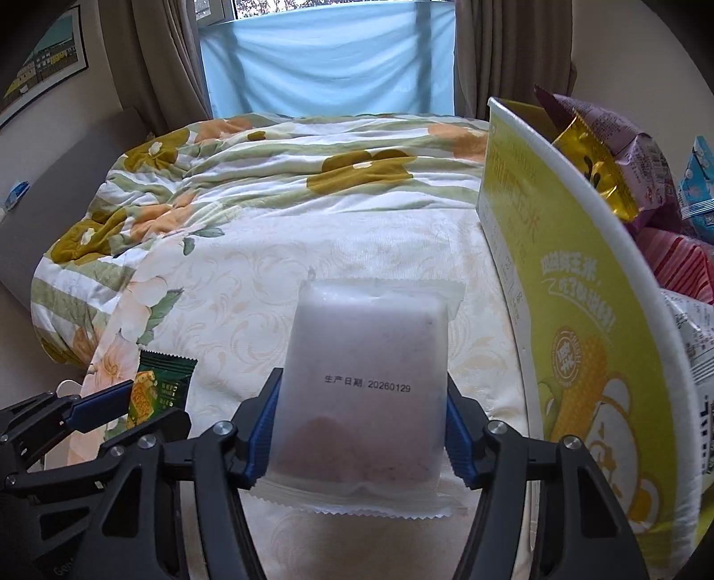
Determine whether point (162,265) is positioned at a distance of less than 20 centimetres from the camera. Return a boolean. False
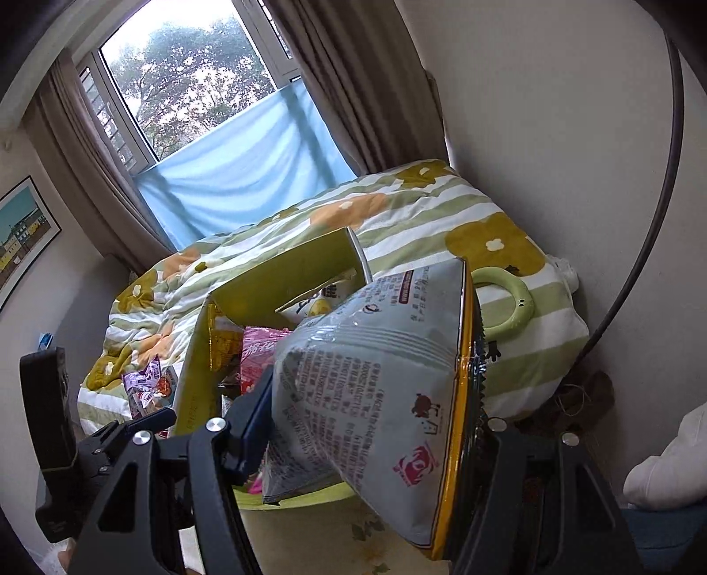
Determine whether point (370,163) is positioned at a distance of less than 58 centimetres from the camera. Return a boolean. False
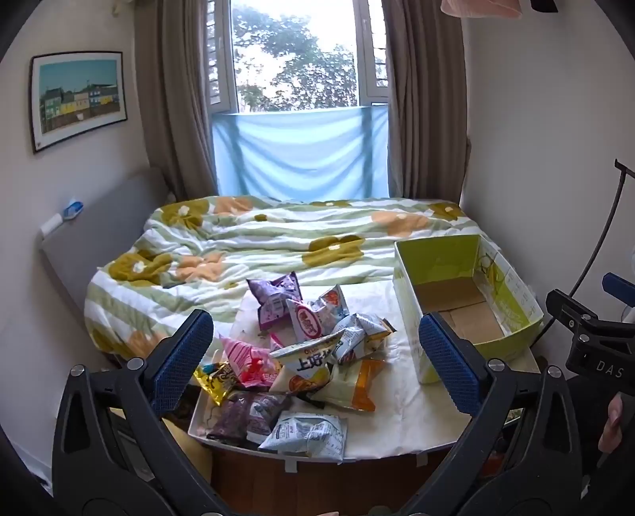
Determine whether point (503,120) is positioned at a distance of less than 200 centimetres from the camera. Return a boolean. True
